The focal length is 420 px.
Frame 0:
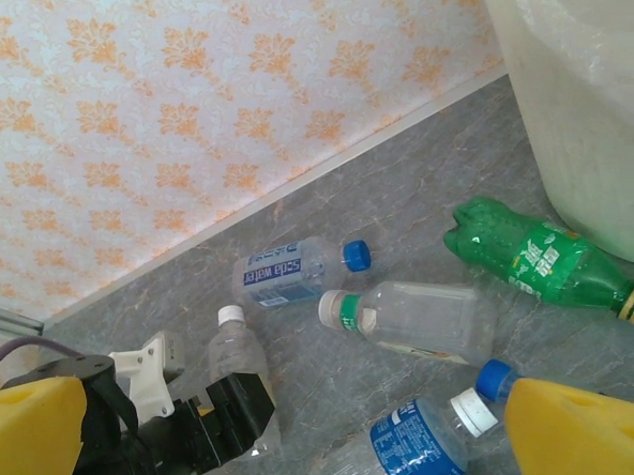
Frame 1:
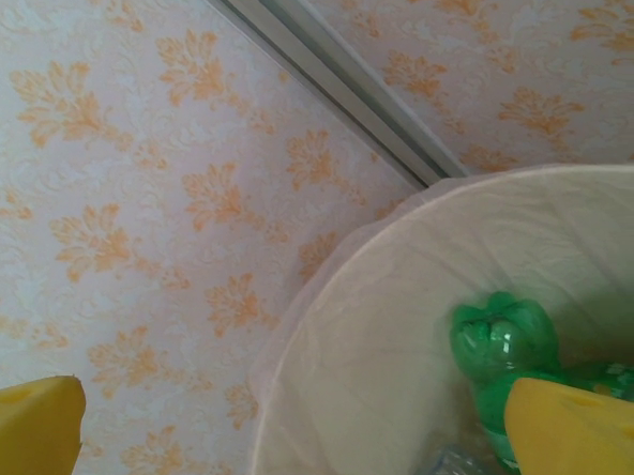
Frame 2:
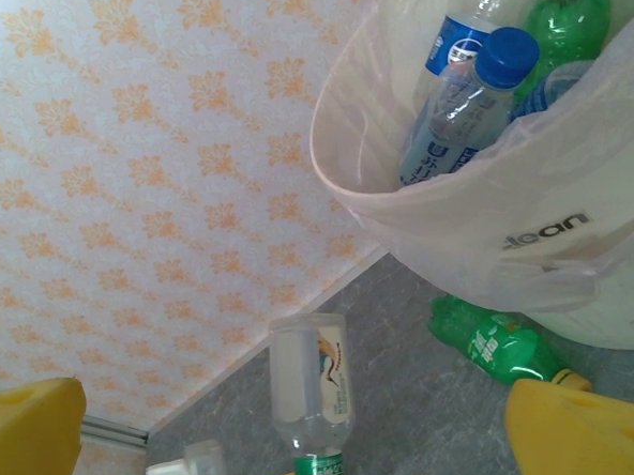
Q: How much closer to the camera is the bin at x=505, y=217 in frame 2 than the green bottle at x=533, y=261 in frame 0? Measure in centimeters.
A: 11.6 cm.
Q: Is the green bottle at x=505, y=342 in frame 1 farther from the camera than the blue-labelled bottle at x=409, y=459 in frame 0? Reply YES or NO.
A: NO.
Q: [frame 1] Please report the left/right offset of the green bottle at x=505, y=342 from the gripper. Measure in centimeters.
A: Right: 12.6 cm.
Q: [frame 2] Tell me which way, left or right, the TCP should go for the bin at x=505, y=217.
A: Right.
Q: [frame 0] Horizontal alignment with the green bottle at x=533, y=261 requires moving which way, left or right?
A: Right.
